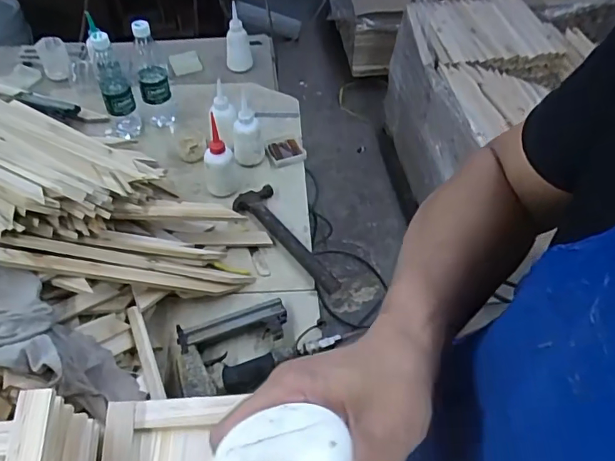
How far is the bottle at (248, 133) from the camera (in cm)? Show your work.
Edge pixels: (242, 89), (257, 165)
Real span across the line of sight: about 15.5 cm
Apparent span = sqrt((257 - 242)^2 + (165 - 89)^2) = 77 px
Focal length: about 500 px
Distance = focal length * real span / apparent span = 500 * 15.5 / 77 = 100.6 cm
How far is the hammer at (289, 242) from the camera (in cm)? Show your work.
Edge pixels: (238, 194), (341, 287)
Real span across the line of sight: about 24.9 cm
Apparent span = sqrt((341 - 238)^2 + (287 - 194)^2) = 139 px
Distance = focal length * real span / apparent span = 500 * 24.9 / 139 = 89.6 cm
